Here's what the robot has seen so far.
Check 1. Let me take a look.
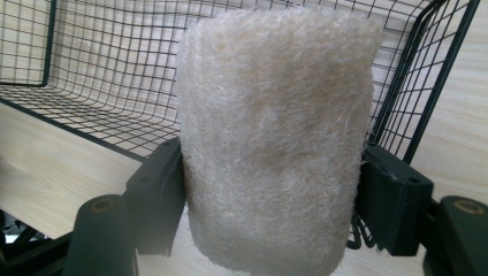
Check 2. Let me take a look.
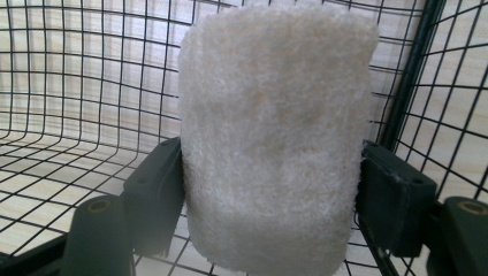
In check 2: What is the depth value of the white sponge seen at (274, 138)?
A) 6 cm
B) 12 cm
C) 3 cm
A
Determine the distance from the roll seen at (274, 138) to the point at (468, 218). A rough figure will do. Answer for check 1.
5 cm
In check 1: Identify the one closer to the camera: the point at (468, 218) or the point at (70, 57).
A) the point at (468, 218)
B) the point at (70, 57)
A
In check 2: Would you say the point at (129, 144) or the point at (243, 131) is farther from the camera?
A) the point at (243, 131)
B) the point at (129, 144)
B
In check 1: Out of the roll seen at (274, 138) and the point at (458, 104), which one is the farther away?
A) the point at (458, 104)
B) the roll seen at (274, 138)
A
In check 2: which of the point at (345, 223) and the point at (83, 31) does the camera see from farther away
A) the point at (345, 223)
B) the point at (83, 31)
B
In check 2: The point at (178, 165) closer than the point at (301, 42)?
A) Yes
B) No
B
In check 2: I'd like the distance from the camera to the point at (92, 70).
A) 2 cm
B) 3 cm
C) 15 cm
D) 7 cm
C
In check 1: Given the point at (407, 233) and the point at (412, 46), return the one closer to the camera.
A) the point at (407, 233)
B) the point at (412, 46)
A
